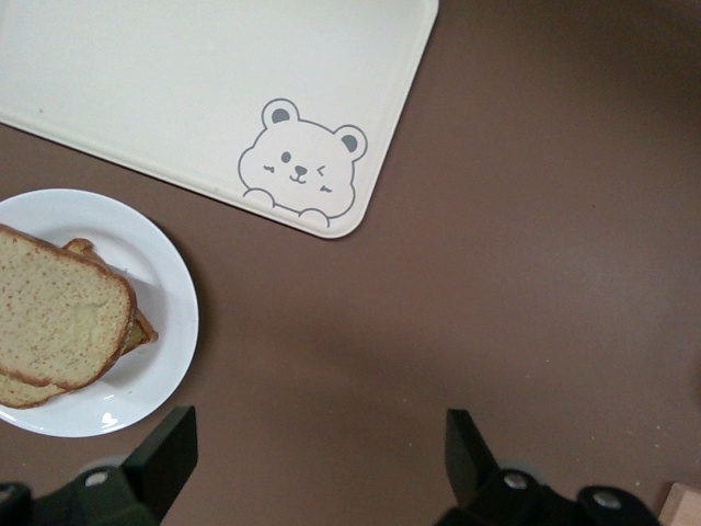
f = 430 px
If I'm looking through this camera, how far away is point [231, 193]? 16.0 in
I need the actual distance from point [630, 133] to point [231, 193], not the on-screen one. 16.2 in
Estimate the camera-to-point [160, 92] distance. 15.6 in
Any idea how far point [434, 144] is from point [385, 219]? 3.5 in
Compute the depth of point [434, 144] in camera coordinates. 16.6 in
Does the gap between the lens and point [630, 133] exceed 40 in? no
